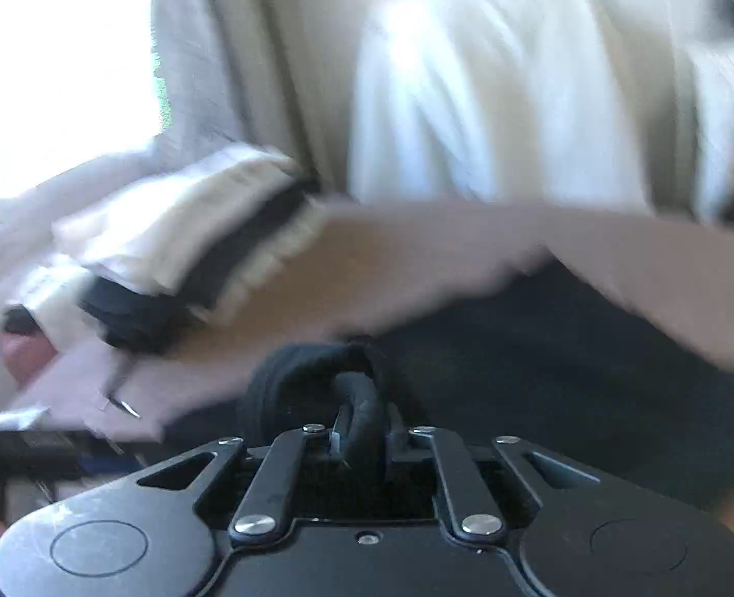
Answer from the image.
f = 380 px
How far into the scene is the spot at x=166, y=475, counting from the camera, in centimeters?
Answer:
roughly 7.1cm
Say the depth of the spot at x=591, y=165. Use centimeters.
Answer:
roughly 75.2cm
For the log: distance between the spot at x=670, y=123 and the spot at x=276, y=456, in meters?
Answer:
roughly 1.241m
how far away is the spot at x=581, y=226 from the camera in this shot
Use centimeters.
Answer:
roughly 54.2cm
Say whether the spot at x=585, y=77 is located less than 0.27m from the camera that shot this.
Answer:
no
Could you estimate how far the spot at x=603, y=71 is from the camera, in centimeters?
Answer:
roughly 63.9cm
